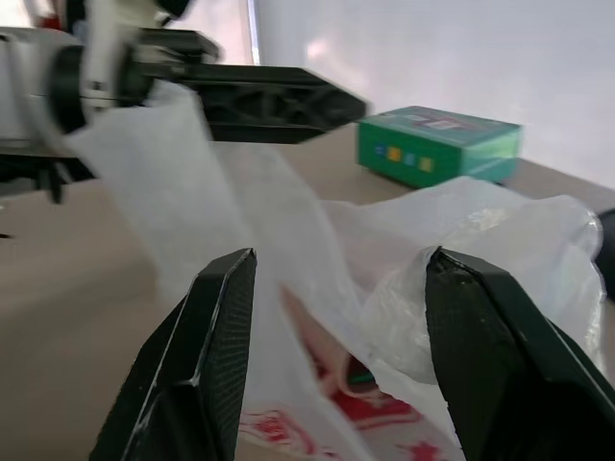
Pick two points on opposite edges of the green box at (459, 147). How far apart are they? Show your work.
Actual span: about 21.0 cm
Edges: (357, 147), (519, 147)
Apparent span = 519 - 357 = 162 px
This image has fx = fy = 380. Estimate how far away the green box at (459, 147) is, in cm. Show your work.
Depth = focal length * actual span / apparent span = 380 * 21.0 / 162 = 49.3 cm
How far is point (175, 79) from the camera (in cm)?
15.3
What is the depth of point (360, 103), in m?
0.152
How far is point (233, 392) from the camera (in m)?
0.072
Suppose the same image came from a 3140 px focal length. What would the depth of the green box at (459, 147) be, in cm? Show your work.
Depth = focal length * actual span / apparent span = 3140 * 21.0 / 162 = 407.0 cm
